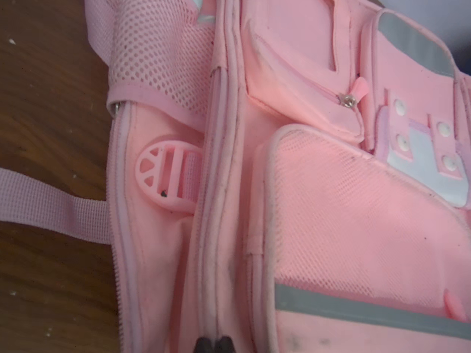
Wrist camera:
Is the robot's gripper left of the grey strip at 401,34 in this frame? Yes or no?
yes
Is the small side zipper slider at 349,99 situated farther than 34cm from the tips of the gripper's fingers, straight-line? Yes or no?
no
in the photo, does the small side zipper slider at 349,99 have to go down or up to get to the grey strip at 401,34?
up
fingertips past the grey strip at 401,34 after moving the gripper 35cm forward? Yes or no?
yes
